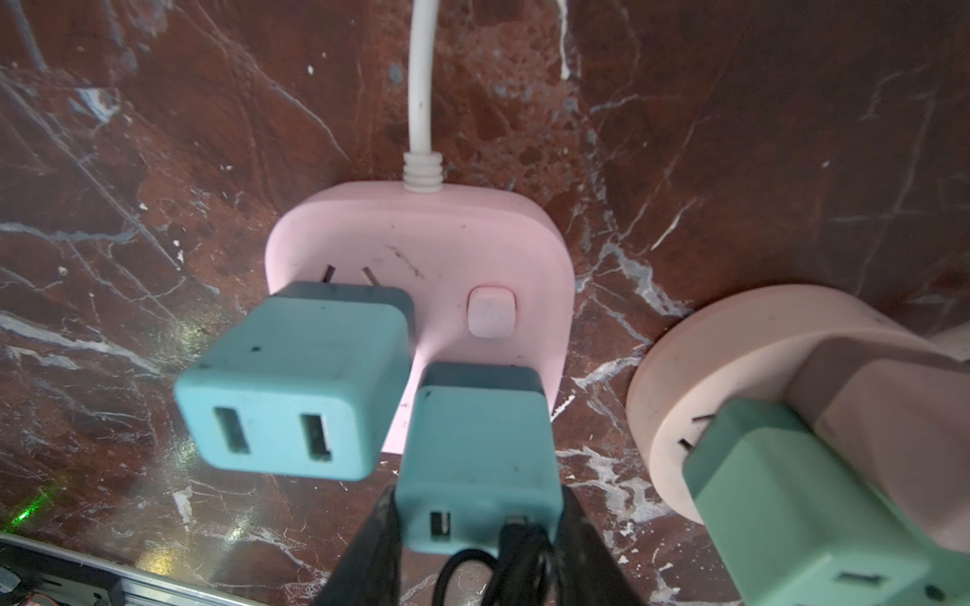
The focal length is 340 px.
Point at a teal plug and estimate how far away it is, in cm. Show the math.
Location: (475, 441)
Edges: (402, 456), (557, 465)
Size in pixels = √((557 - 402)² + (465 - 456)²) = 155 px
True size ≈ 3.9 cm
Depth = focal length × true size / size in pixels = 340 × 3.9 / 155 = 8.6 cm
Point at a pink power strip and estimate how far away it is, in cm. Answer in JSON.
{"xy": [446, 236], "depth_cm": 9.8}
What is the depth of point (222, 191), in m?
0.128
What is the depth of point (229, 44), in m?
0.106
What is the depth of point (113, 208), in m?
0.134
